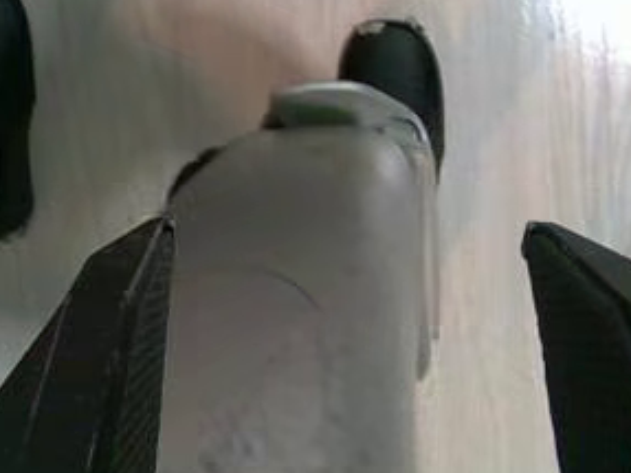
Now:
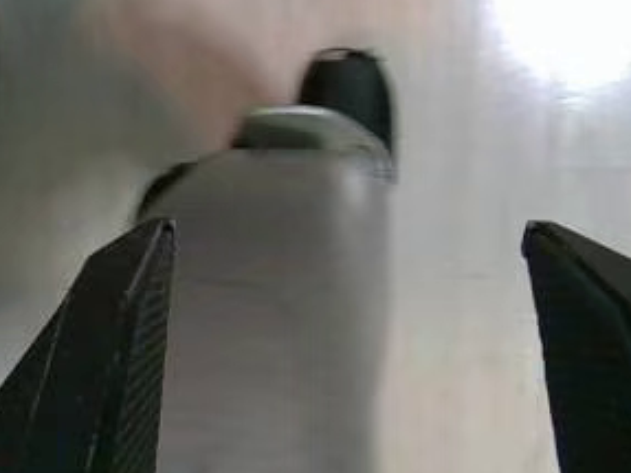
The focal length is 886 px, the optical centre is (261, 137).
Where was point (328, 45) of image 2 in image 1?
[365, 18]
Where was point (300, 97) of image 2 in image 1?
[338, 74]
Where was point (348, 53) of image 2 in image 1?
[385, 25]
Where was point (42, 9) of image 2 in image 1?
[77, 7]
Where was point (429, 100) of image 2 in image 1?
[473, 65]
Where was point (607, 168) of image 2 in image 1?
out of view
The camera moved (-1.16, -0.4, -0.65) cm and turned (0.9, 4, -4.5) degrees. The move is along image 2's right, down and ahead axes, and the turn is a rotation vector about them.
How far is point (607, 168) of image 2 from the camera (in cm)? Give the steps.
Match in image 1: out of view, so can't triangulate
Estimated depth ~ 61.3 cm
